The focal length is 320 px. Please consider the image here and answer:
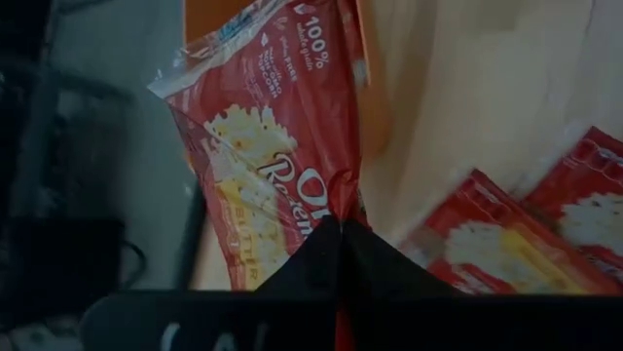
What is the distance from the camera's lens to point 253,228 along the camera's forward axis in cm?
13.3

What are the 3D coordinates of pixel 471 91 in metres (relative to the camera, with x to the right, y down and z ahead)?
(0.143, -0.079, 0.283)

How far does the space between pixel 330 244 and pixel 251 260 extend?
0.065 m

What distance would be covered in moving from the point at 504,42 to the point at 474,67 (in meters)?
0.030

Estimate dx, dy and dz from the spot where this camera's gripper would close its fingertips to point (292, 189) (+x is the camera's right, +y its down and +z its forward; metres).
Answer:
(-0.018, -0.015, 0.008)

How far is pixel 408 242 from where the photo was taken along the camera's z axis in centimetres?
29.6

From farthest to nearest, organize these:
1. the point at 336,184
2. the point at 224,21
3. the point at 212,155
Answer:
the point at 224,21
the point at 212,155
the point at 336,184

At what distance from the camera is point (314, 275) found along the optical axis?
6.5 cm

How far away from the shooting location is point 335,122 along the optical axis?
0.107m

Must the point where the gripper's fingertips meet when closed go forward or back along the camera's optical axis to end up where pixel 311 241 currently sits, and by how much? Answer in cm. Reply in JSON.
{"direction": "back", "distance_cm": 2.6}

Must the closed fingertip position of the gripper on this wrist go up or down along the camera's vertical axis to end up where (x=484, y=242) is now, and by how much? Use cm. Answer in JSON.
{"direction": "down", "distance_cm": 3.1}

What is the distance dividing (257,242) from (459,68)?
10.22 inches

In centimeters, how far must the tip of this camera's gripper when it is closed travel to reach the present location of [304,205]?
1.8

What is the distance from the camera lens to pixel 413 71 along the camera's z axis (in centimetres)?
31.6

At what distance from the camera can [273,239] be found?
5.02 inches

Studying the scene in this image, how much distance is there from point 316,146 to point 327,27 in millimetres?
42

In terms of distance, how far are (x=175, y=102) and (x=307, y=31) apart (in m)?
0.070

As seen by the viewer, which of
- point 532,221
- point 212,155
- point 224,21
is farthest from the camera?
point 224,21

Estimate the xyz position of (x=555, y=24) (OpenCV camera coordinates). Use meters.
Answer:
(0.197, -0.125, 0.255)

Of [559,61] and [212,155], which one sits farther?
[559,61]

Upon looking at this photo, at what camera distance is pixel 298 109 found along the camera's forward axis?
11.4cm

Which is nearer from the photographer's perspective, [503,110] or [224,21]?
[503,110]

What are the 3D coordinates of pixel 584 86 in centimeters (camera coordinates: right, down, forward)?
(20.7, -7.0, 23.8)

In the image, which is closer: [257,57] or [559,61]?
[257,57]

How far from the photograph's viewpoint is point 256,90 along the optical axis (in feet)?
0.407

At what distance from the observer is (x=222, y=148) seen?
0.134 meters

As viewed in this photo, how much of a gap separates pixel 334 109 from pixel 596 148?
20.0 centimetres
